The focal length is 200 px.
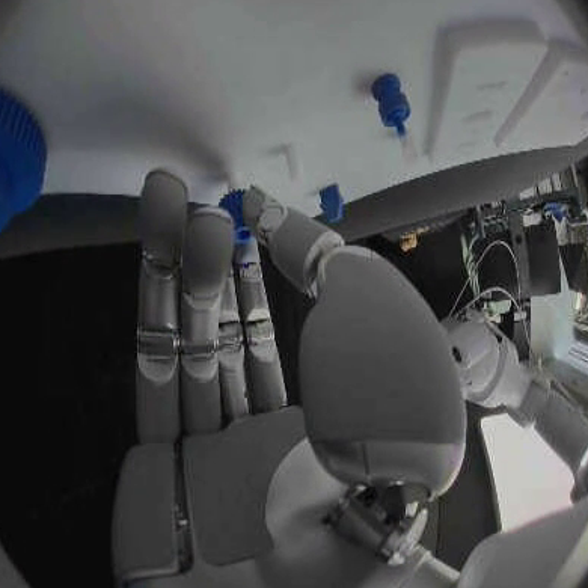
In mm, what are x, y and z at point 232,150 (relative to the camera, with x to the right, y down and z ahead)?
(-31, -60, 93)

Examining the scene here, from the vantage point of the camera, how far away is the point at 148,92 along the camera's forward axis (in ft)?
0.15

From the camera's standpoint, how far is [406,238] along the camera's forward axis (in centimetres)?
167.1

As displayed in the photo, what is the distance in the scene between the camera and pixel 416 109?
8.3 centimetres

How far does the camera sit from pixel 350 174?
0.515ft

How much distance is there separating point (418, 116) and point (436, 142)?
33mm

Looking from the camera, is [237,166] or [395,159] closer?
[237,166]

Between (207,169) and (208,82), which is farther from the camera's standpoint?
(207,169)

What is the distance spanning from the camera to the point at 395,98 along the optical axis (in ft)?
0.21

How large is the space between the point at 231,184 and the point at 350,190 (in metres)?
0.12

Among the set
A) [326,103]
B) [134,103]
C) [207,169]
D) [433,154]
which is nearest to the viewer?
[134,103]

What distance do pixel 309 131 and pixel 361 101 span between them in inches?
1.18

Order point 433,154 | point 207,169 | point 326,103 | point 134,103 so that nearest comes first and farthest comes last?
point 134,103 → point 326,103 → point 207,169 → point 433,154

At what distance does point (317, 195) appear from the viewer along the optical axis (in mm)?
186

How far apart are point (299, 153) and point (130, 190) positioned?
4.03 inches

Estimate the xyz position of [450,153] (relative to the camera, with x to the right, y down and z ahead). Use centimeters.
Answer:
(13.4, -9.5, 12.8)

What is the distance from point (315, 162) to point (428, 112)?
0.08 m

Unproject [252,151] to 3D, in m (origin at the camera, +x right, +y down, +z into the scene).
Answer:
(-0.022, -0.063, 0.100)

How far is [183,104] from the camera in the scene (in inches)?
2.22

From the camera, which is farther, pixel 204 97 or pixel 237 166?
pixel 237 166

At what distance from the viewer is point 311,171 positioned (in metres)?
0.14

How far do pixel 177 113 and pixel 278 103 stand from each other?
0.137 feet

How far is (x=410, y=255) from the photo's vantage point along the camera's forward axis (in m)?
2.09
